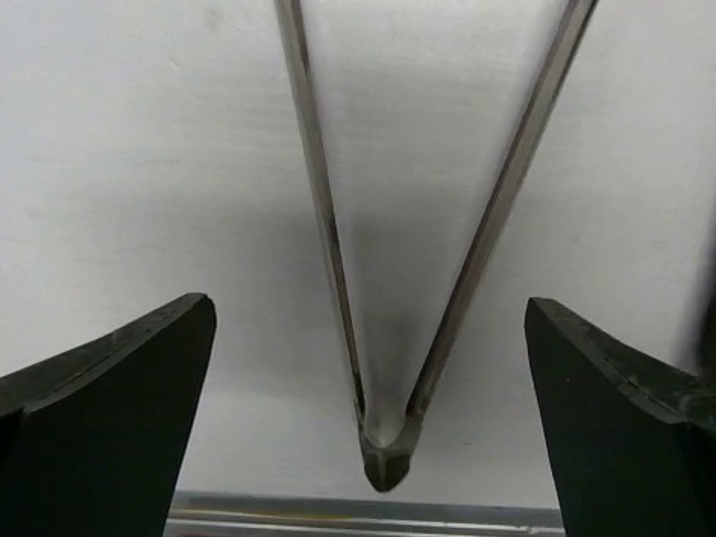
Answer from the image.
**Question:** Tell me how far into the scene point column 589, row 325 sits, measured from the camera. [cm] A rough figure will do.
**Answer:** around 12 cm

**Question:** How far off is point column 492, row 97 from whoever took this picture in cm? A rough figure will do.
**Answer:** around 19 cm

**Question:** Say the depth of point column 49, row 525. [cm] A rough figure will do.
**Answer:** around 9 cm

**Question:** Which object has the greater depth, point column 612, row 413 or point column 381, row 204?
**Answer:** point column 381, row 204

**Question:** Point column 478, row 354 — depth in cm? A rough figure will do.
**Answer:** around 23 cm

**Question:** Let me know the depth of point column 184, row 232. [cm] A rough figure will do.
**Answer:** around 22 cm

